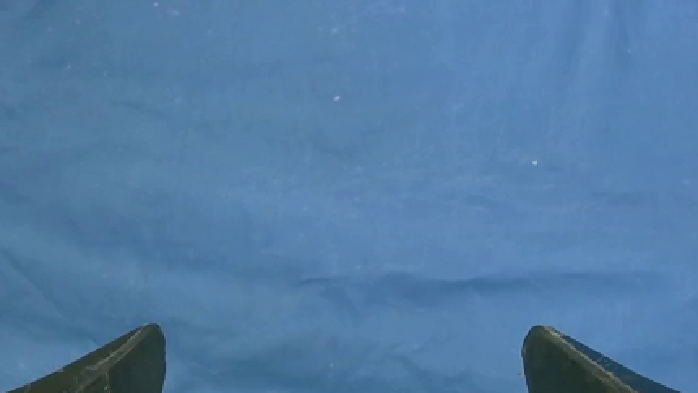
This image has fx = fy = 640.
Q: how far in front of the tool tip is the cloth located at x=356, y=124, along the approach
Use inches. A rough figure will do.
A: 9 inches
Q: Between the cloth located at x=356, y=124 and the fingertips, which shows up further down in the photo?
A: the fingertips
